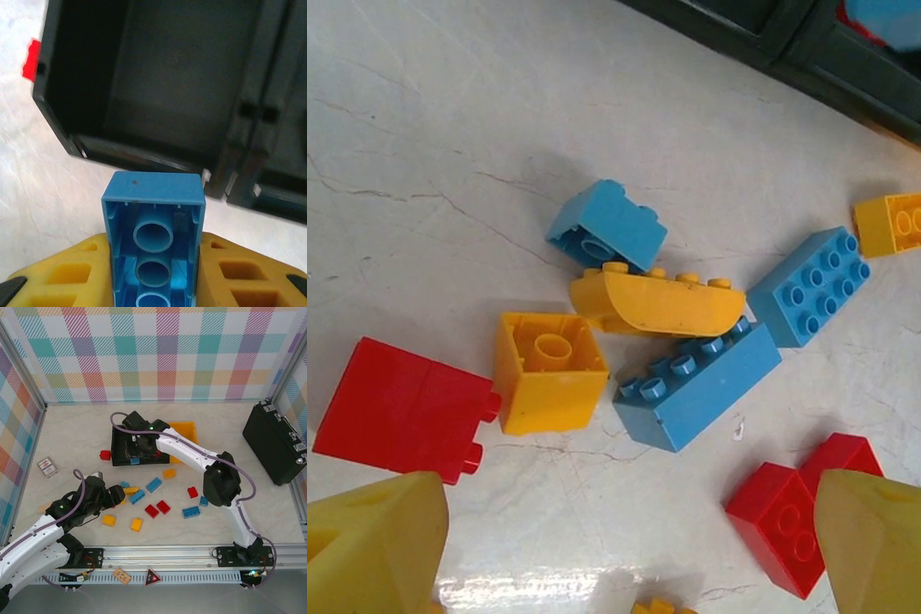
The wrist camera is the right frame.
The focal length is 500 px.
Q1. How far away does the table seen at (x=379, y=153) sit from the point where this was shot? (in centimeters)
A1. 17.0 cm

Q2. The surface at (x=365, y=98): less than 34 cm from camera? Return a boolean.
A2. true

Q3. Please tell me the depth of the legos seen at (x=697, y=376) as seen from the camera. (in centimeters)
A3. 18.6 cm

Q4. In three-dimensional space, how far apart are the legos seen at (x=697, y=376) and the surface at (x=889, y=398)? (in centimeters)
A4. 16.8 cm

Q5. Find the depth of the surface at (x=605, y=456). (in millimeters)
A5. 200 mm

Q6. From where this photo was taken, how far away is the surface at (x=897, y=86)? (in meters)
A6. 0.247 m

